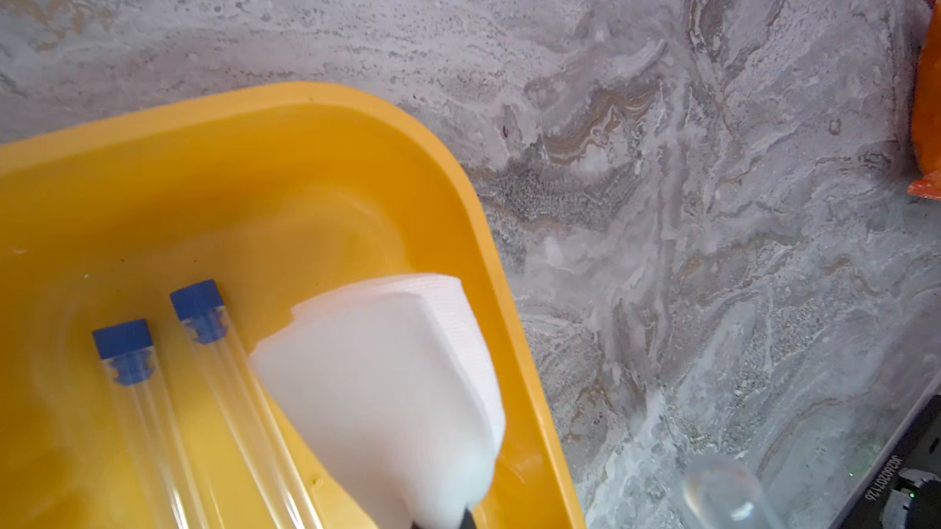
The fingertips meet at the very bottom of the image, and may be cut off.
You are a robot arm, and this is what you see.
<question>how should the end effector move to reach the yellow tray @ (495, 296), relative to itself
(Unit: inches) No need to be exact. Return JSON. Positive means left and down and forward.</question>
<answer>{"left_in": -1, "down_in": -1, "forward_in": 2}</answer>
